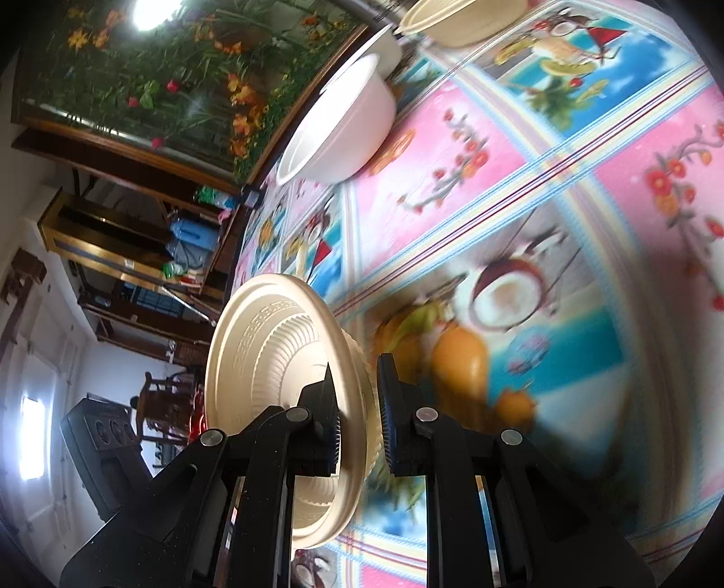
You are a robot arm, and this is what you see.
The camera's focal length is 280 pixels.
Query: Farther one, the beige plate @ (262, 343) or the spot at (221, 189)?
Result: The spot at (221, 189).
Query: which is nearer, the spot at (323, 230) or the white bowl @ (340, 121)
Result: The white bowl @ (340, 121).
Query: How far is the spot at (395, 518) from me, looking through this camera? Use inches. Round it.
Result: 4 in.
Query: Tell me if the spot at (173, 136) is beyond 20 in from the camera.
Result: Yep.
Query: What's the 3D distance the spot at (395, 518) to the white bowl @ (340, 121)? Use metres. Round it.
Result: 0.23 m.
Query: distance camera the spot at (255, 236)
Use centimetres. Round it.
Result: 53 cm.
